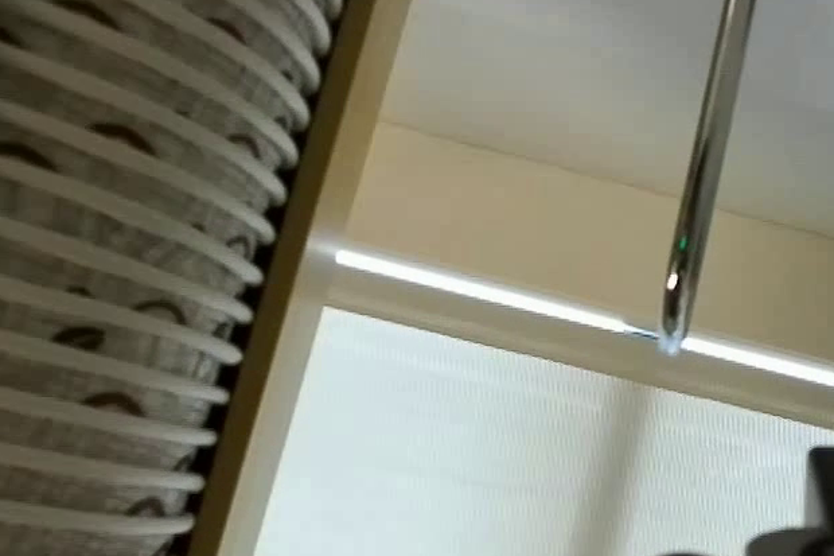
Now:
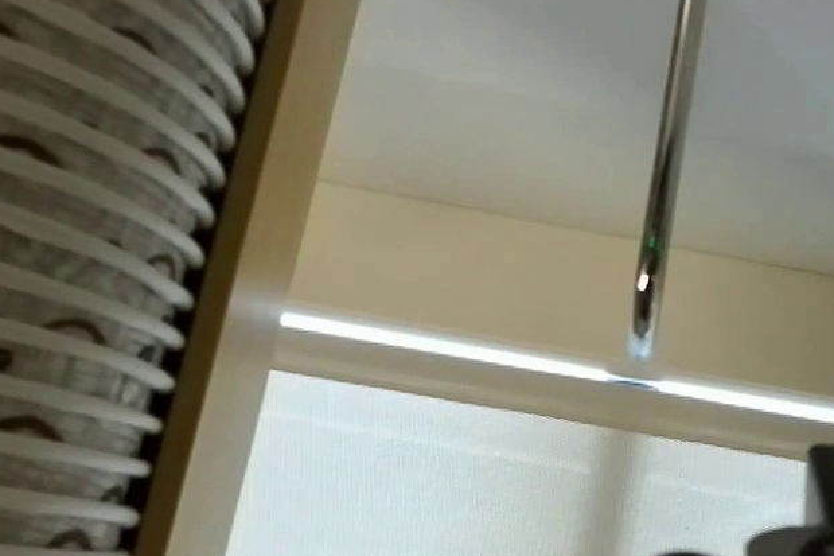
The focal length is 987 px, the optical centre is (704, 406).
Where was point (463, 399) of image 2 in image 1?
[481, 338]
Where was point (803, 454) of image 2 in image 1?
[814, 416]
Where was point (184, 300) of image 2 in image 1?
[256, 278]
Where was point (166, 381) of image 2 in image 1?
[235, 355]
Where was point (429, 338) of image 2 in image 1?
[452, 276]
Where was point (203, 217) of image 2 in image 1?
[276, 197]
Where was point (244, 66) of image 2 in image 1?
[321, 48]
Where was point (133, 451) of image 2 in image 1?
[203, 422]
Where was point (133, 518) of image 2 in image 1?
[200, 485]
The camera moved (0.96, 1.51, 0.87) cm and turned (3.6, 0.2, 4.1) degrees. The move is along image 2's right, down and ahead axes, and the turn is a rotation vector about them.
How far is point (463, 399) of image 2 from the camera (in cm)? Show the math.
Match in image 1: (481, 338)
Lens distortion: small
With the camera's turn undone = (481, 338) rotated by (-3.6, -0.2, -4.1) degrees = (476, 416)
Shift in y = 416 − 399 = 17 px
Pixels from centre = 416 − 406 = 10 px
Depth = (focal length × move down − pixels from centre × move ahead) ÷ shift = (987 × 1.51 − 10 × 0.87) ÷ 17 = (1490.37 − 8.7) ÷ 17 = 1481.67 ÷ 17 = 87.2 cm
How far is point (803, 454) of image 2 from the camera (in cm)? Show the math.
Match in image 1: (814, 416)
Lens distortion: small
With the camera's turn undone = (814, 416) rotated by (-3.6, -0.2, -4.1) degrees = (813, 470)
Shift in y = 470 − 454 = 16 px
Pixels from centre = 470 − 406 = 64 px
Depth = (focal length × move down − pixels from centre × move ahead) ÷ shift = (987 × 1.51 − 64 × 0.87) ÷ 16 = (1490.37 − 55.68) ÷ 16 = 1434.69 ÷ 16 = 89.7 cm
